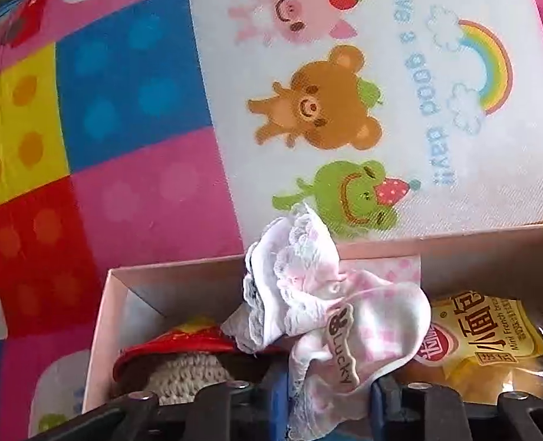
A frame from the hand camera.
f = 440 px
Operator: When you look at this picture and think about how far things are from the camera, which would you say is nearer, the spot at (x=75, y=328) or the spot at (x=479, y=48)?
Robot: The spot at (x=479, y=48).
Operator: For my depth test, please say which of the spot at (x=99, y=281) and the spot at (x=529, y=405) is the farther object.
Robot: The spot at (x=99, y=281).
Operator: What's the distance from my viewpoint to the spot at (x=253, y=194)?
Robot: Approx. 24.4 centimetres.
